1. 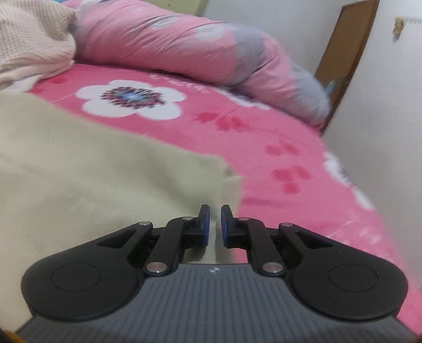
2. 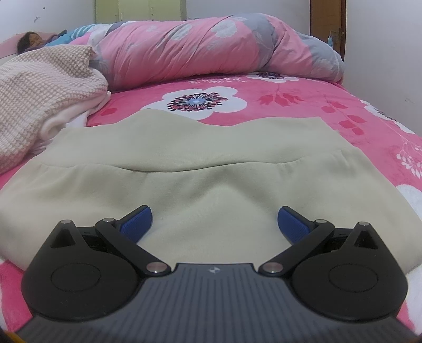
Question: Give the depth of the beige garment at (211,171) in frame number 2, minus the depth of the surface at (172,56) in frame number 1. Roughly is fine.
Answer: -37 centimeters

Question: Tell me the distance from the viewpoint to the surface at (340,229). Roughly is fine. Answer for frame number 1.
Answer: 25 centimeters

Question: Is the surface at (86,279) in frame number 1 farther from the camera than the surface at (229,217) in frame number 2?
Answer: no

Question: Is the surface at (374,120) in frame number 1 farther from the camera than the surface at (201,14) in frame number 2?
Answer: no

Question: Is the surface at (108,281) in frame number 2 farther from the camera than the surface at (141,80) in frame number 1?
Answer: no

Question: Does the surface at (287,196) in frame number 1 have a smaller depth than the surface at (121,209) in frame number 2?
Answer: no

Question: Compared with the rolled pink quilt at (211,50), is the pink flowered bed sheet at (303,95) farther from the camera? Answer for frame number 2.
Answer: no

